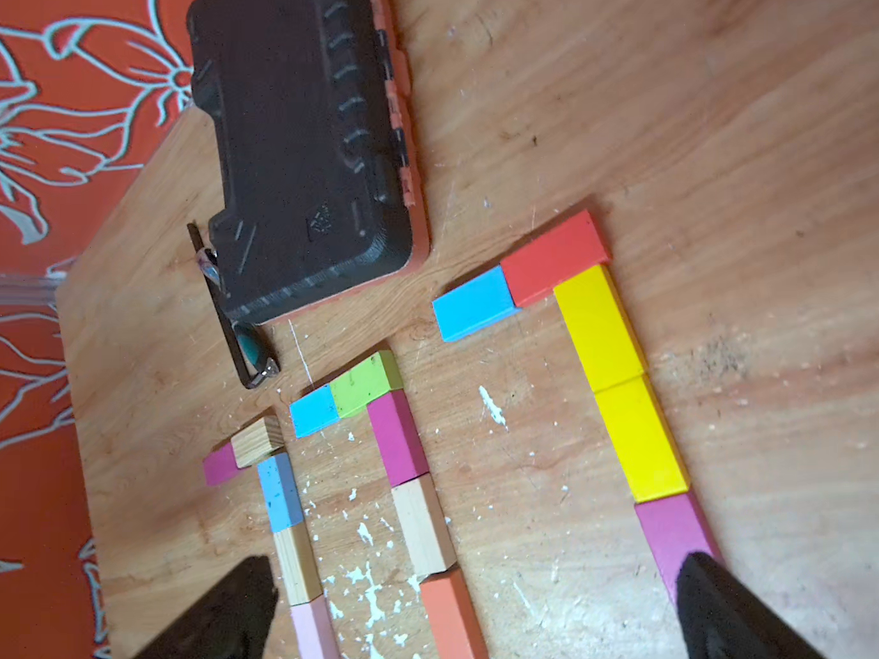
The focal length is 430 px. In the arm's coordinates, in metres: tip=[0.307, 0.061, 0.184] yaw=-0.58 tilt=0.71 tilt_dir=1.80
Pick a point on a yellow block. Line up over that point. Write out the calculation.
Yellow block: pixel (628, 408)
Where the gripper would land: (638, 439)
Offset right in the image ≈ -0.005 m
Offset up in the image ≈ 0.015 m
Image right, in the arm's axes = (cos(yaw), sin(yaw)) = (cos(-0.58), sin(-0.58)) = (0.836, -0.548)
Image up, in the arm's axes = (-sin(yaw), cos(yaw)) = (0.548, 0.836)
Move = offset right × image right + offset up × image up = -0.005 × (0.836, -0.548) + 0.015 × (0.548, 0.836) = (0.004, 0.015) m
Target = tip + move = (0.307, 0.061) + (0.004, 0.015) = (0.311, 0.076) m
Distance to move = √(0.004² + 0.015²) = 0.016 m
Lined up before moving (within 0.02 m)? 0.016 < 0.02, so yes
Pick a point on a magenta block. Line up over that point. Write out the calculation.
Magenta block: pixel (390, 413)
Where the gripper would land: (638, 439)
Offset right in the image ≈ -0.177 m
Offset up in the image ≈ -0.004 m
Image right, in the arm's axes = (cos(yaw), sin(yaw)) = (cos(-0.58), sin(-0.58)) = (0.836, -0.548)
Image up, in the arm's axes = (-sin(yaw), cos(yaw)) = (0.548, 0.836)
Move = offset right × image right + offset up × image up = -0.177 × (0.836, -0.548) + (-0.004) × (0.548, 0.836) = (-0.150, 0.094) m
Target = tip + move = (0.307, 0.061) + (-0.150, 0.094) = (0.157, 0.155) m
Distance to move = √((-0.150)² + 0.094²) = 0.177 m
Lined up before moving (within 0.02 m)? 0.177 ≥ 0.02, so no
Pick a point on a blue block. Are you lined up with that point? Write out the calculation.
Blue block: pixel (479, 303)
Where the gripper would land: (638, 439)
Offset right in the image ≈ -0.098 m
Offset up in the image ≈ 0.070 m
Image right, in the arm's axes = (cos(yaw), sin(yaw)) = (cos(-0.58), sin(-0.58)) = (0.836, -0.548)
Image up, in the arm's axes = (-sin(yaw), cos(yaw)) = (0.548, 0.836)
Move = offset right × image right + offset up × image up = -0.098 × (0.836, -0.548) + 0.070 × (0.548, 0.836) = (-0.044, 0.112) m
Target = tip + move = (0.307, 0.061) + (-0.044, 0.112) = (0.263, 0.173) m
Distance to move = √((-0.044)² + 0.112²) = 0.120 m
Lined up (within 0.02 m)? 0.120 ≥ 0.02, so no
